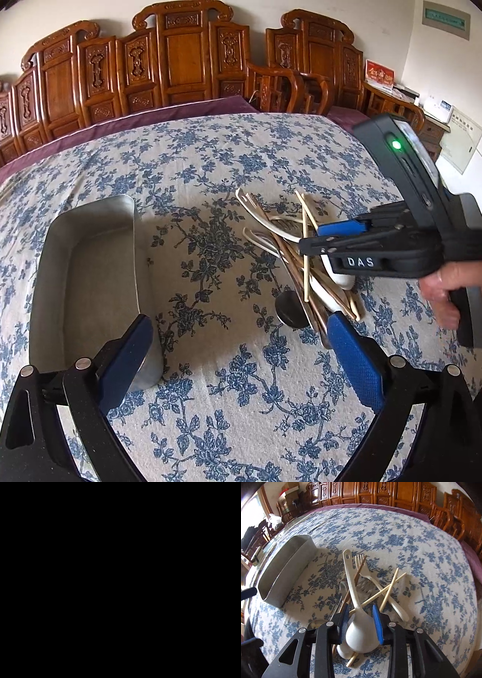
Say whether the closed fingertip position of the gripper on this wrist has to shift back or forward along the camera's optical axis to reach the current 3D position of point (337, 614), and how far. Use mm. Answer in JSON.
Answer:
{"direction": "back", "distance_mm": 36}

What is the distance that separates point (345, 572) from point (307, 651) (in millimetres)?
162

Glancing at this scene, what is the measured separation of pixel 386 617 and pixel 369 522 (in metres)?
0.332

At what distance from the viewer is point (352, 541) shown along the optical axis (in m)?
0.240

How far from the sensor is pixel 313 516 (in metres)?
0.451

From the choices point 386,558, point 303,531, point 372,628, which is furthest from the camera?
point 303,531

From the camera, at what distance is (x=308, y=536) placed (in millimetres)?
201

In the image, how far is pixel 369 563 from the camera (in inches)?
7.72

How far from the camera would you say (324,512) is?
0.452 meters

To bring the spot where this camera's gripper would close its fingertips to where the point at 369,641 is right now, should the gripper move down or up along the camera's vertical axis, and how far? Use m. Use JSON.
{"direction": "down", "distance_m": 0.038}

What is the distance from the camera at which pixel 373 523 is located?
288 mm

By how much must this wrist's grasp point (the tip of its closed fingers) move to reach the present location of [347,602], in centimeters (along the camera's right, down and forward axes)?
(-2.2, -0.7, 1.7)

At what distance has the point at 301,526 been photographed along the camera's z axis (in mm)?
391

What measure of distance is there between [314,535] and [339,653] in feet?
1.231

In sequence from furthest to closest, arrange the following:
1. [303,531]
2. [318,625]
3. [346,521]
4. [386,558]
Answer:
[303,531], [346,521], [386,558], [318,625]

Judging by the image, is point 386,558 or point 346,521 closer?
point 386,558

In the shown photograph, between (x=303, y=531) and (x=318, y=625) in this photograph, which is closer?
(x=318, y=625)

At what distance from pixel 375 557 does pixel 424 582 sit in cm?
12.2

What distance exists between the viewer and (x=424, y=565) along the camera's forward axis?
182 mm

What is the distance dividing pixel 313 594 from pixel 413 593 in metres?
0.197

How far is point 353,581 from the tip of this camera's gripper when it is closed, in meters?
0.045

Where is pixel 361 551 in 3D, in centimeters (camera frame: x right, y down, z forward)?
(0.1, -7.7, 21.5)

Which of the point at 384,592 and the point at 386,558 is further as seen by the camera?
the point at 386,558

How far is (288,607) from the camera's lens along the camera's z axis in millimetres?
162

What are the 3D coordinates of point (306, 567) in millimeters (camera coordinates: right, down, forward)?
(-144, -41, 211)

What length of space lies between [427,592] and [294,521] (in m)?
1.040

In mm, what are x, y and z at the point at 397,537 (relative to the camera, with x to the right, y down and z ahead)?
(110, -139, 238)
